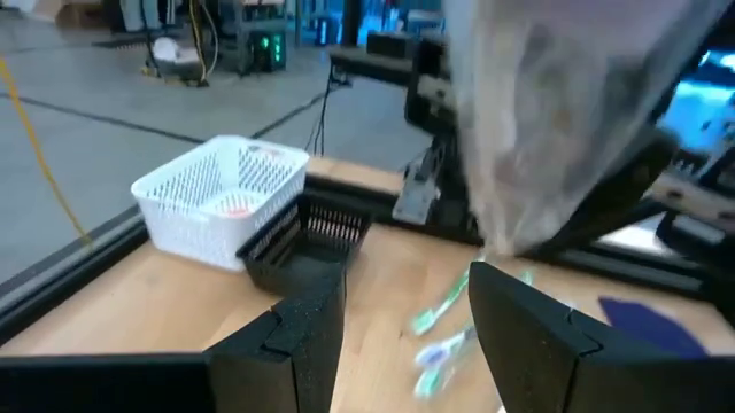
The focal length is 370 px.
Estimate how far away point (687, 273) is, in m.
0.498
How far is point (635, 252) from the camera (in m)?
0.522
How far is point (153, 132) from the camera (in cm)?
274.9
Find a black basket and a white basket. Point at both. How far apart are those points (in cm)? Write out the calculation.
Black basket: at (302, 250), depth ≈ 48.2 cm
White basket: at (210, 196), depth ≈ 54.3 cm
Difference across the image ≈ 16.3 cm
Depth difference = 54.3 - 48.2 = 6.1 cm
Total distance = sqrt(difference across the image^2 + depth difference^2) = sqrt(16.3^2 + 6.1^2) = 17.4 cm
